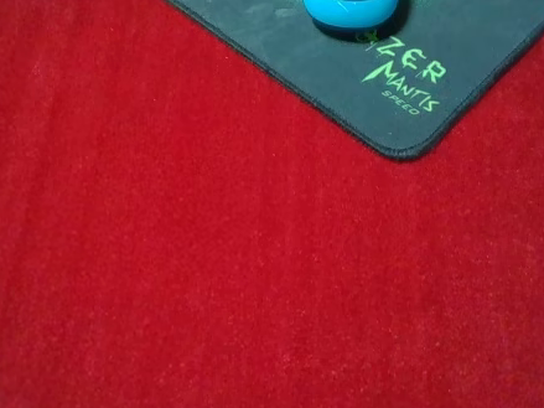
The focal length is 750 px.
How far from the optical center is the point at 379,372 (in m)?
0.346

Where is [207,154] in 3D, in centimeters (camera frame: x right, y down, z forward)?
(-3.5, -2.7, 40.2)

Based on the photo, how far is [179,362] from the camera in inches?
13.75

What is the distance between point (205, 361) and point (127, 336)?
0.039 m

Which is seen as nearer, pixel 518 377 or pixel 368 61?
pixel 518 377

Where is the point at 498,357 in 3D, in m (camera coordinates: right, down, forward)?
(0.103, 0.070, 0.348)

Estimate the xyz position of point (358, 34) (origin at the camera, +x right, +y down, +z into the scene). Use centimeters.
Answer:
(5.0, -9.9, 43.6)

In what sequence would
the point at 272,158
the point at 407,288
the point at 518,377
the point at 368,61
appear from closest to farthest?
the point at 518,377, the point at 407,288, the point at 272,158, the point at 368,61

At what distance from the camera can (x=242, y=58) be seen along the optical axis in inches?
17.02

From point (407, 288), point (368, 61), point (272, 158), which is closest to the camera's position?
point (407, 288)

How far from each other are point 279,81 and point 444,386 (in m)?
0.186

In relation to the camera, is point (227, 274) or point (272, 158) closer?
point (227, 274)

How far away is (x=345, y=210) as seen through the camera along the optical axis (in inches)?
15.15

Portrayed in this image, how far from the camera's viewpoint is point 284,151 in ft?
1.319

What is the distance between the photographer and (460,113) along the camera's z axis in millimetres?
410

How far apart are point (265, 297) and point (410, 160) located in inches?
4.22

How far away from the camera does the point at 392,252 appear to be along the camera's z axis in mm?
373

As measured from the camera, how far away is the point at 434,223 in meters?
0.380

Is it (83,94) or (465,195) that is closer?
(465,195)

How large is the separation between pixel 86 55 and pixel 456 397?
274 mm

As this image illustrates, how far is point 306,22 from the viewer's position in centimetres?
44.1

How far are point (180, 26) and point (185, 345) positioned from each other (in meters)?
0.195

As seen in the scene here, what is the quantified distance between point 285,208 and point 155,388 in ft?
0.358
